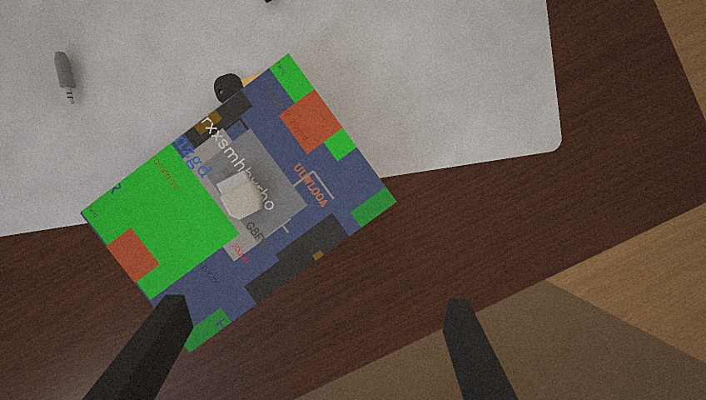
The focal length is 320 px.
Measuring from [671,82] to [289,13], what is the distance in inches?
12.47

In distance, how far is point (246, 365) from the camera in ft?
0.904

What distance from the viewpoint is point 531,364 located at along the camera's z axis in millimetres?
523

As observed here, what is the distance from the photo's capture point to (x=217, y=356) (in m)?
0.275

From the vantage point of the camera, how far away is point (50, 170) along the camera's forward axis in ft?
0.870

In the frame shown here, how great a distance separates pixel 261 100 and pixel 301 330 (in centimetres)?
19.0

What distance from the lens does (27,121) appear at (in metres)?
0.263

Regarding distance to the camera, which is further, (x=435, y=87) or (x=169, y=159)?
(x=435, y=87)

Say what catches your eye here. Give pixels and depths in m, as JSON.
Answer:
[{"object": "book", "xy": [260, 248], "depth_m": 0.235}, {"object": "key", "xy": [230, 85], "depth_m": 0.257}, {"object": "plug", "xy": [240, 195], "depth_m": 0.224}]

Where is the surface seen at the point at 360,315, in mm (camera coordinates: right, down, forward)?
(6, 99, 272)

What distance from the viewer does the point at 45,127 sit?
26.3 centimetres

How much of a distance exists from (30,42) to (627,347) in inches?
30.84

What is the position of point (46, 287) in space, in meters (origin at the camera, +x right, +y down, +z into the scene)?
(-0.263, 0.075, 0.272)

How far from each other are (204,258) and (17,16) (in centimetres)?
25.3

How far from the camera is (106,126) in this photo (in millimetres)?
263

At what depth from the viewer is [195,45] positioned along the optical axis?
25.9cm

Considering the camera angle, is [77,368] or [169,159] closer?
[169,159]

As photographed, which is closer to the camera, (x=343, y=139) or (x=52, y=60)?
(x=343, y=139)
